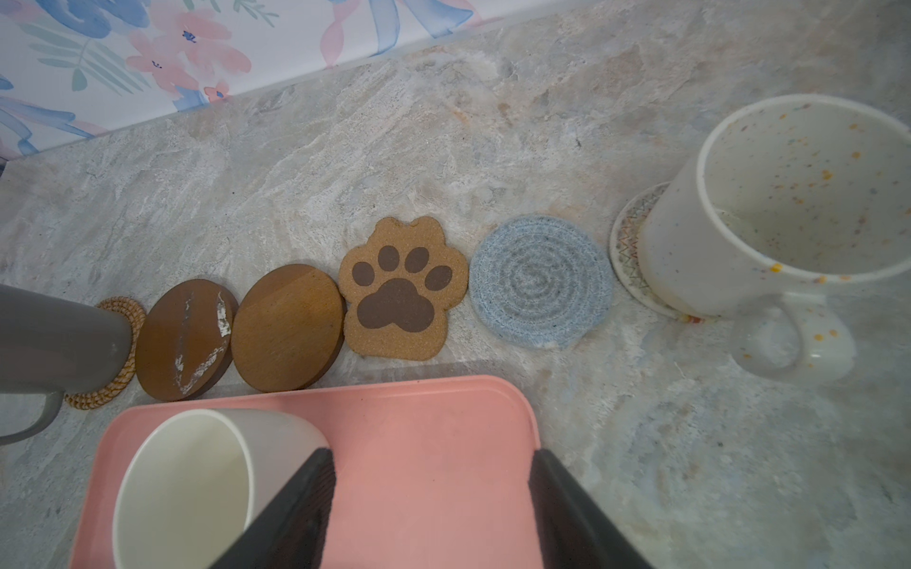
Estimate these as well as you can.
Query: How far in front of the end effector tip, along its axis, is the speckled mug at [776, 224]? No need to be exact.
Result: Approx. 13 centimeters
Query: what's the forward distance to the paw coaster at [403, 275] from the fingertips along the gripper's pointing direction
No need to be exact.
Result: Approx. 19 centimeters
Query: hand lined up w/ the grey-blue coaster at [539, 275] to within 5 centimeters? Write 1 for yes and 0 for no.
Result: 0
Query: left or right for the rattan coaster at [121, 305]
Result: Left
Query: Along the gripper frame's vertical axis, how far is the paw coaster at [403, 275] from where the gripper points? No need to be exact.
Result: Down by 3 centimeters
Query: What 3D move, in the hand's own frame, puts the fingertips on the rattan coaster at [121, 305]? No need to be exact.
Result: Left by 33 centimeters, down by 9 centimeters and forward by 24 centimeters
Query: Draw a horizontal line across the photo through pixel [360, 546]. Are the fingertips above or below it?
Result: Above
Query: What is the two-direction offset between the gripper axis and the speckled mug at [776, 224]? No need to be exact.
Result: Right by 22 centimeters and up by 3 centimeters
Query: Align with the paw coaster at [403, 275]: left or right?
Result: Left
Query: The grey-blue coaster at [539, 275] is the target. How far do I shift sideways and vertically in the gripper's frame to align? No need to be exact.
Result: Right by 9 centimeters and down by 2 centimeters
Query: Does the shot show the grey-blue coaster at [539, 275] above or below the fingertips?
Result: Above
